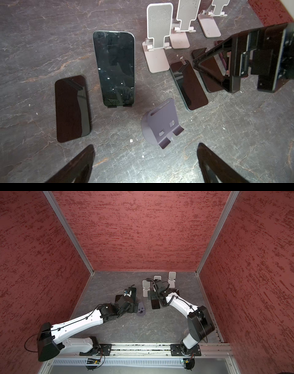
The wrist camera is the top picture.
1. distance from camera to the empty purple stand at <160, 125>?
19.0cm
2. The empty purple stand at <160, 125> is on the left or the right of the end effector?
Right
